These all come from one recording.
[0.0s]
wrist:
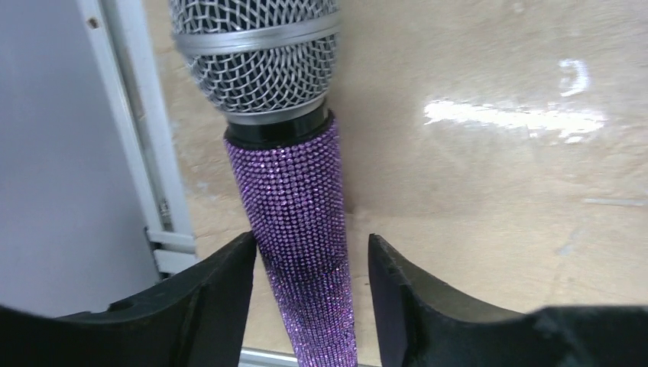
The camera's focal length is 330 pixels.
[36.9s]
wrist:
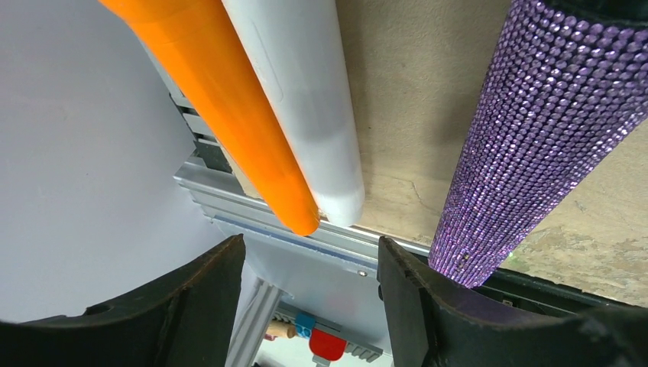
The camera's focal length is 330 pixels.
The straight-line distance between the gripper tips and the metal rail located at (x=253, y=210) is 175 millimeters.
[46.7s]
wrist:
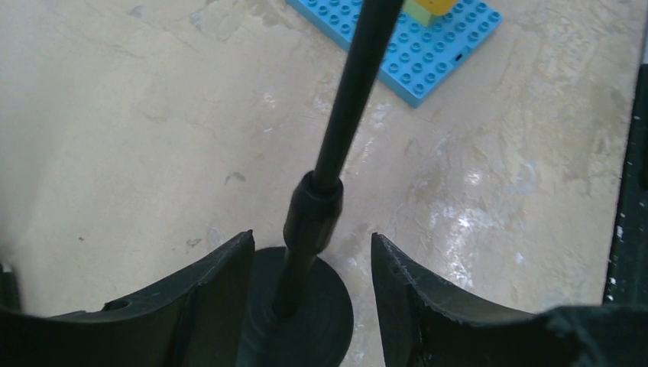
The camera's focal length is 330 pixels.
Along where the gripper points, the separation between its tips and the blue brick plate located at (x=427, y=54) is 224 millimeters.
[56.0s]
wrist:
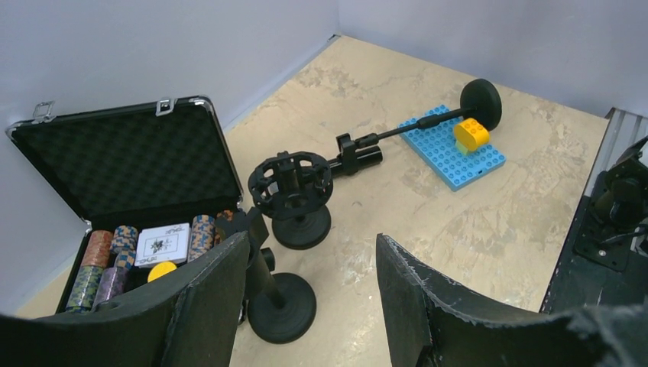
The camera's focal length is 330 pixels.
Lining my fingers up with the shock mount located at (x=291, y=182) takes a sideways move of 41 millimeters left.
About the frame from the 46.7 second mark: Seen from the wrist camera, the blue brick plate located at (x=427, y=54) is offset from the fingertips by 104 millimeters right.
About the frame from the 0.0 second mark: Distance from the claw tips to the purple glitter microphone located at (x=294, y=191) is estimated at 46 millimeters.
